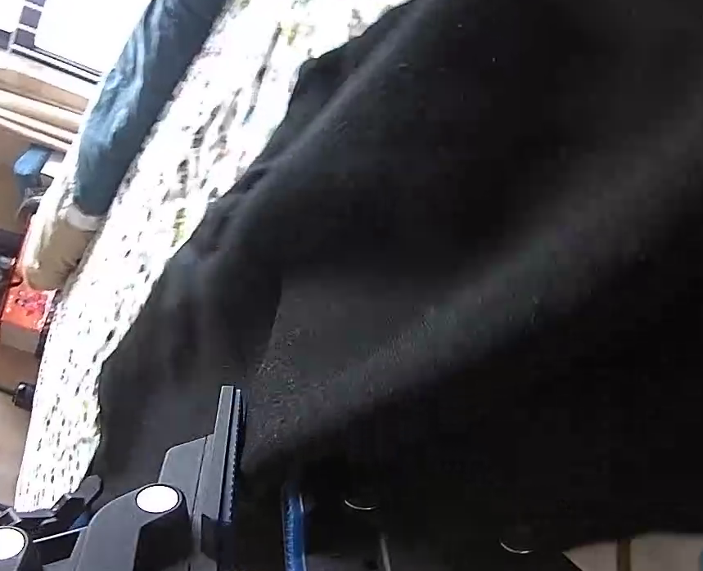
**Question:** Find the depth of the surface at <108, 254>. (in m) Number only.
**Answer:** 0.797

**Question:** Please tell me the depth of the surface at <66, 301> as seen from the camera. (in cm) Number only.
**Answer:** 116.0

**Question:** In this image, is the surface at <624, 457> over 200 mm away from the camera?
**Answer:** no

